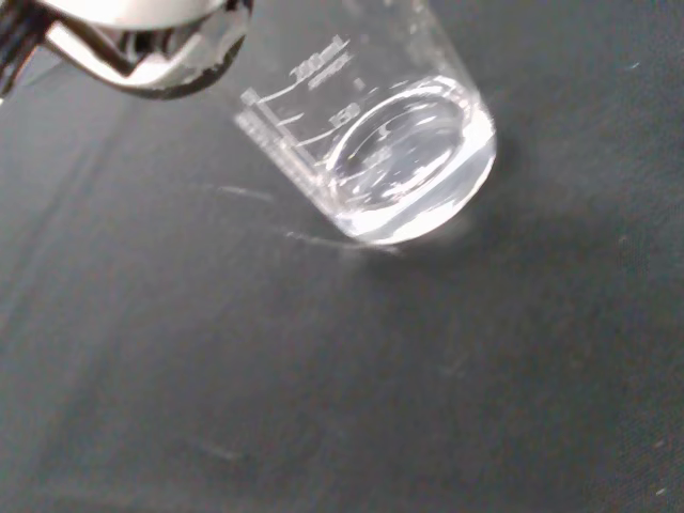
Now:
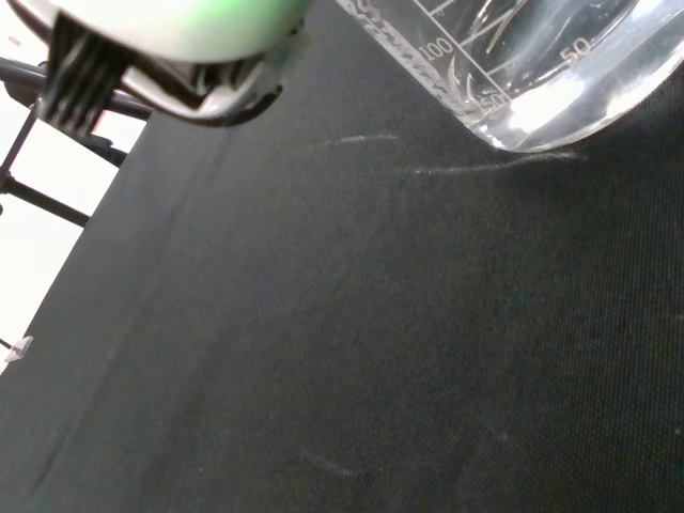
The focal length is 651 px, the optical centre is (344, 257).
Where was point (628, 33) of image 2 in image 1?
[436, 185]
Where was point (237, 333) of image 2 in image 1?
[127, 342]
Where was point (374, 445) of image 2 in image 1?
[252, 436]
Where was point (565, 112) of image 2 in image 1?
[395, 225]
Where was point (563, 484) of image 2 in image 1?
[374, 462]
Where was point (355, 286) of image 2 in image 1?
[237, 317]
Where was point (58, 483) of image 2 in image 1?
out of view
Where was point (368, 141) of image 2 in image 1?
[248, 196]
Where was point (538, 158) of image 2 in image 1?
[375, 247]
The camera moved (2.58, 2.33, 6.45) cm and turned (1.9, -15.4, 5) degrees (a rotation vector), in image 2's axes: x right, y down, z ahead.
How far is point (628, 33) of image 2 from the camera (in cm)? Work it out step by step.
In image 1: (436, 185)
Lens distortion: small
With the camera's turn undone = (436, 185) rotated by (-1.9, 15.4, -5) degrees = (619, 186)
Shift in y = 186 - 33 = 153 px
Pixels from centre = 186 - 257 = -71 px
Depth = (focal length * move down - pixels from centre * move ahead) / shift = (651 * 2.33 - (-71) * 6.45) / 153 = (1516.83 - (-457.95)) / 153 = 1974.78 / 153 = 12.9 cm
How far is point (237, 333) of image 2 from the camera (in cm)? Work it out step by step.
In image 1: (127, 342)
Lens distortion: small
With the camera's turn undone = (127, 342) rotated by (-1.9, 15.4, -5) degrees = (317, 370)
Shift in x = 317 - 237 = 80 px
Pixels from centre = 317 - 344 = -27 px
Depth = (focal length * move right - pixels from centre * move ahead) / shift = (651 * 2.58 - (-27) * 6.45) / 80 = (1679.58 - (-174.15)) / 80 = 1853.73 / 80 = 23.2 cm
